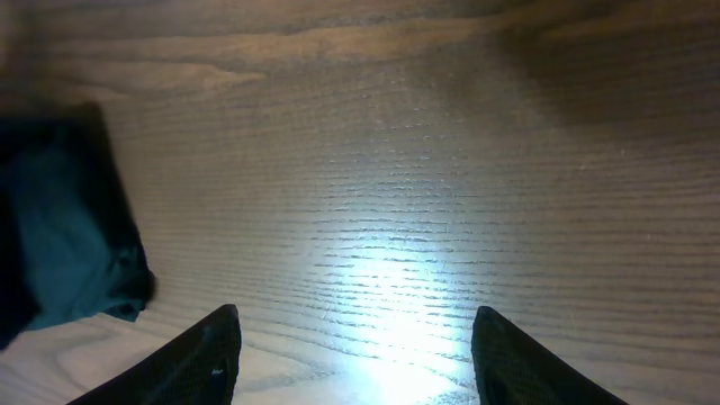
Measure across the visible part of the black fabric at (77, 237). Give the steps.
Actual size ≈ 14.7 cm
Endpoints: (77, 122), (77, 318)
Apparent size = 318 - 122 = 196 px
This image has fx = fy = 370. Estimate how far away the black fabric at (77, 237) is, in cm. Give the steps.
Distance from the camera = focal length * actual size / apparent size = 370 * 14.7 / 196 = 27.8 cm
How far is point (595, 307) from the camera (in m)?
0.170
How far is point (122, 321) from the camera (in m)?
0.289
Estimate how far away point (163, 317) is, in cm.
27.2
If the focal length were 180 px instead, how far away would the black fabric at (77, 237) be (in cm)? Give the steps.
Distance from the camera = focal length * actual size / apparent size = 180 * 14.7 / 196 = 13.5 cm
